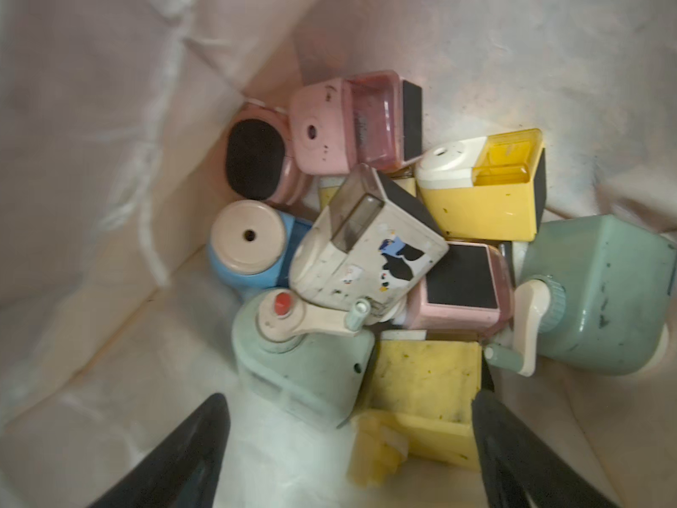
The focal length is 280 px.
the yellow pencil sharpener at column 478, row 177 in-plane TCP correction: 3.4 inches right, 1.7 inches up.
the yellow pencil sharpener at column 478, row 177 depth (from camera): 7.5 inches.
